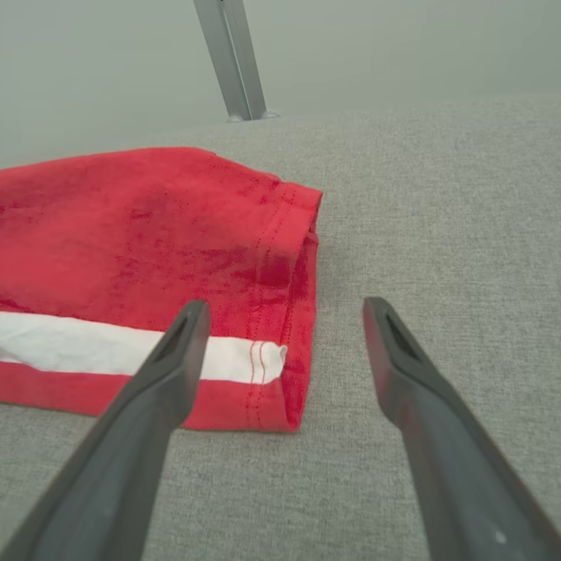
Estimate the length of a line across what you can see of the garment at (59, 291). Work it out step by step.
Actual size ≈ 12.5 cm
Edge pixels: (43, 407), (78, 157)
Size in the image = √((78 - 43)² + (407 - 157)²) = 252 px
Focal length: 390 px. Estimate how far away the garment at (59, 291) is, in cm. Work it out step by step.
Depth = focal length × actual size / size in the image = 390 × 12.5 / 252 = 19.3 cm
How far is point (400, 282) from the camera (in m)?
0.202
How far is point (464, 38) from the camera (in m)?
0.534
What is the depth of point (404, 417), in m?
0.081
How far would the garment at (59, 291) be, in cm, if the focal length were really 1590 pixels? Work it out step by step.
Depth = focal length × actual size / size in the image = 1590 × 12.5 / 252 = 78.9 cm
